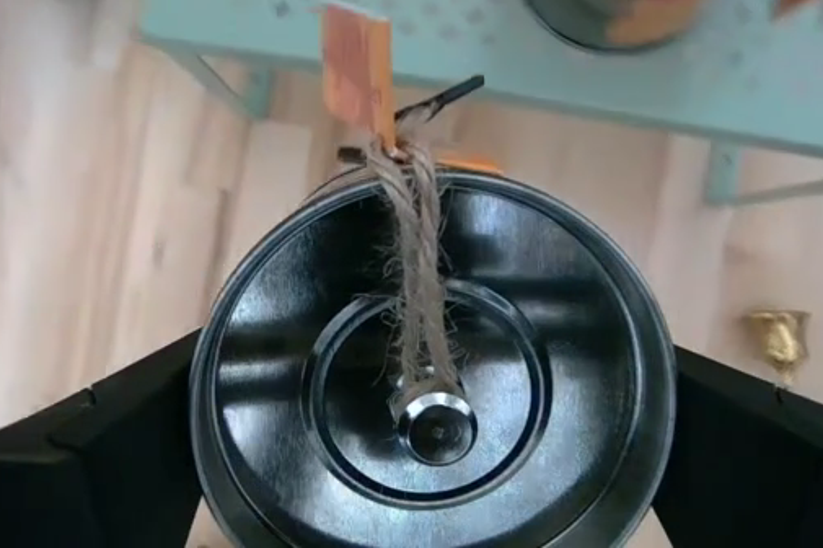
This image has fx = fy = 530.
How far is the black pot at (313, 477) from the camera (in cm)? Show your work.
Real span ≈ 7.2 cm
Edge pixels: (196, 359), (672, 359)
Span in pixels = 672 - 196 = 476 px
Distance from the camera = focal length * real span / span in pixels = 530 * 7.2 / 476 = 8.0 cm
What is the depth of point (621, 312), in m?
0.082
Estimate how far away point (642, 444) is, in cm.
8.2
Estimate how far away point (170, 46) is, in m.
0.209
